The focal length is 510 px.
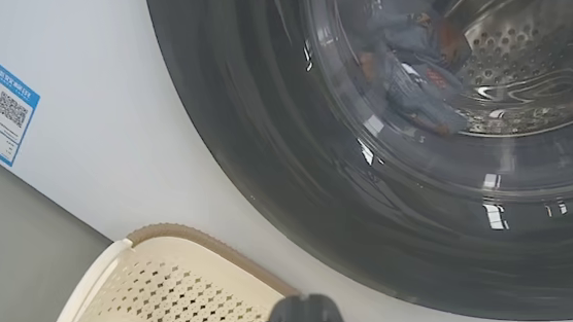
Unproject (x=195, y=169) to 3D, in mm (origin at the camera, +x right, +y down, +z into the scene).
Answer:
(-80, 9, 458)

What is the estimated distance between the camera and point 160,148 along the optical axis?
0.456 meters

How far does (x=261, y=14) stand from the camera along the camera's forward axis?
34.3 centimetres

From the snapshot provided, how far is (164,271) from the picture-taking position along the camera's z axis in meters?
0.491

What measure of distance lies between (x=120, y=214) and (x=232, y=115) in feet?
0.702

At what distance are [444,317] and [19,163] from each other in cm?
45.3

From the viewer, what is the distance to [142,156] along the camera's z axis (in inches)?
18.39

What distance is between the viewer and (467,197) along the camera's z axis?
1.260 ft

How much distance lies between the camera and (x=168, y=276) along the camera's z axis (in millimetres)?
496

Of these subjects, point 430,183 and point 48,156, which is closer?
point 430,183

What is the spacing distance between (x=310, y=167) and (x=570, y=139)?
0.199 m

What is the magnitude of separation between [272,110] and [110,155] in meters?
0.191

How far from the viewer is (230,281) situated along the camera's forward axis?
1.625 feet

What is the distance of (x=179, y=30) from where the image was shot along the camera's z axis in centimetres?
35.1

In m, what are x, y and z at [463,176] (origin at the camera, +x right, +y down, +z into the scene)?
(0.142, 0.013, 0.391)

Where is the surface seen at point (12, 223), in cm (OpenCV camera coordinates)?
(-27.8, 6.5, 52.1)

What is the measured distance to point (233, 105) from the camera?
368 mm

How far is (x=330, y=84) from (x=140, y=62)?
0.153 metres

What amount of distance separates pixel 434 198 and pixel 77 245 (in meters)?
0.382
